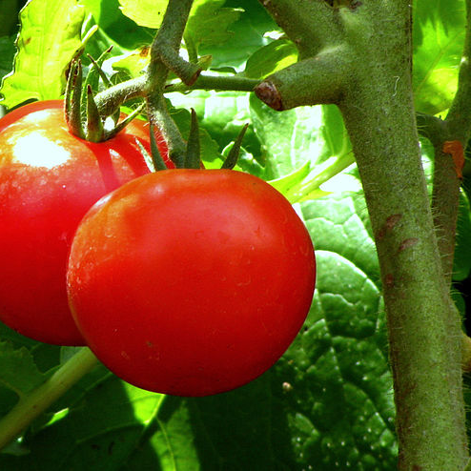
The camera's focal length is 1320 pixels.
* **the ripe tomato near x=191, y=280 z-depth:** 33.7cm
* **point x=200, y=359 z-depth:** 34.2cm
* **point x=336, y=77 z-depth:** 33.5cm
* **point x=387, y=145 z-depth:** 33.4cm
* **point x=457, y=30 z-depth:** 44.8cm
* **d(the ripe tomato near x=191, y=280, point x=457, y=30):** 16.6cm
